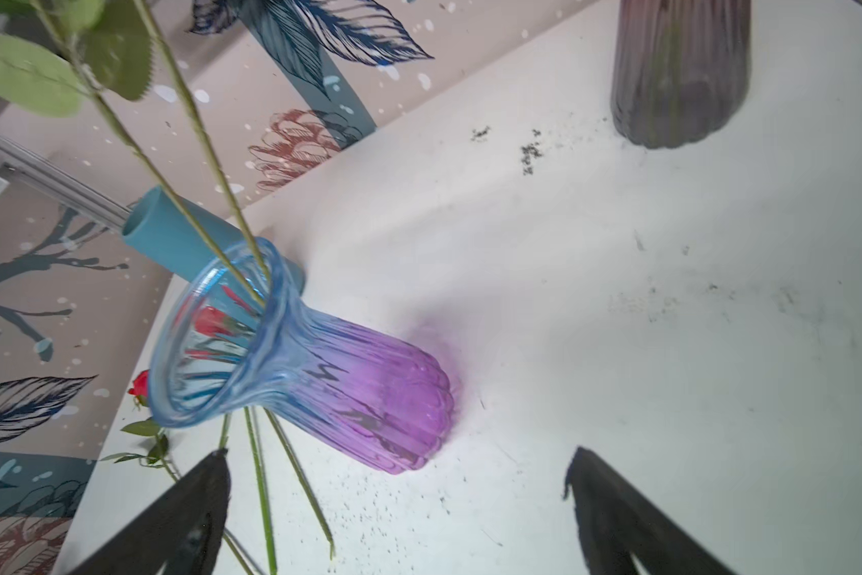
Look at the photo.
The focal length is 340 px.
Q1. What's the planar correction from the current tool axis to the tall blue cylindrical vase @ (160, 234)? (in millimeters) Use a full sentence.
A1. The in-plane displacement from the gripper axis to the tall blue cylindrical vase @ (160, 234) amounts to 266 millimeters to the left and 51 millimeters down.

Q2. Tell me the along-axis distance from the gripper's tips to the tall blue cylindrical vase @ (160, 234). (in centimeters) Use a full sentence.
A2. The forward offset of the tall blue cylindrical vase @ (160, 234) from the gripper's fingertips along the gripper's pointing direction is 30.1 centimeters.

